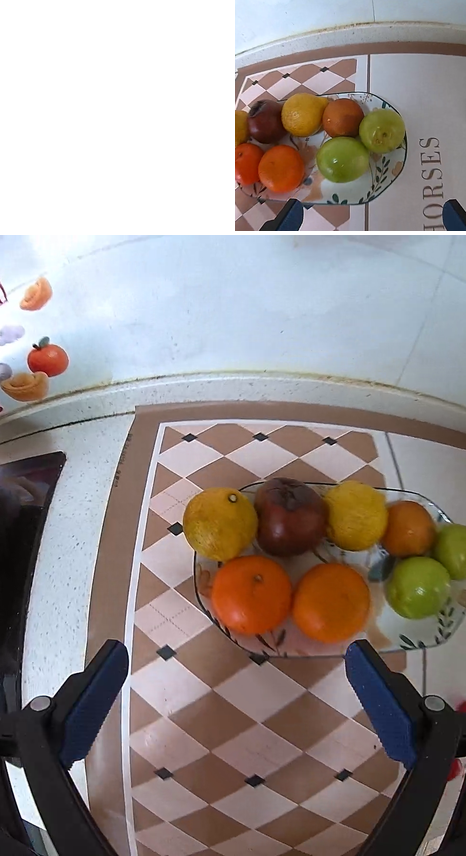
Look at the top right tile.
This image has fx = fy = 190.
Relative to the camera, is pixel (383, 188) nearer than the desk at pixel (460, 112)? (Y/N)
Y
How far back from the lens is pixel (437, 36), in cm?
The z-distance from the camera to pixel (437, 36) is 33.4 cm.
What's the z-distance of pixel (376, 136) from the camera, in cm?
Measured from the camera, pixel (376, 136) is 20.3 cm away.
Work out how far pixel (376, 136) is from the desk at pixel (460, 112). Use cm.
The Euclidean distance from pixel (376, 136) to the desk at pixel (460, 112) measures 15.8 cm.
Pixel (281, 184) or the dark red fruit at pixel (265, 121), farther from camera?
When pixel (281, 184) and the dark red fruit at pixel (265, 121) are compared by camera distance, the farther is the dark red fruit at pixel (265, 121).
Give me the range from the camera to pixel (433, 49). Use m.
Along the camera's viewing axis, pixel (433, 49) is 0.338 m out.
